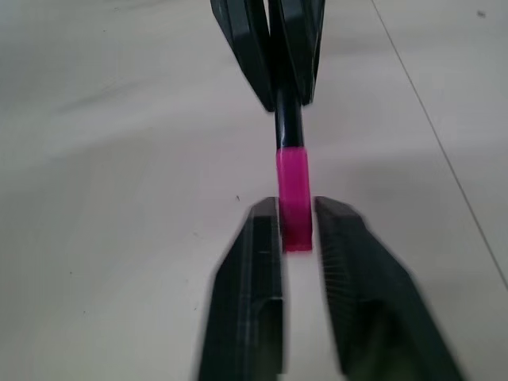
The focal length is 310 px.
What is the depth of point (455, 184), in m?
0.222
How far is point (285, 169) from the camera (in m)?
0.097
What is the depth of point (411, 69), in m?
0.268
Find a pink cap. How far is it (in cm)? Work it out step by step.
Pixel: (291, 158)
Edges: (291, 147), (298, 250)
Size in pixels = √((298 - 291)² + (250 - 147)²) = 103 px
Actual size ≈ 3.2 cm
Distance = focal length × actual size / size in pixels = 310 × 3.2 / 103 = 9.6 cm
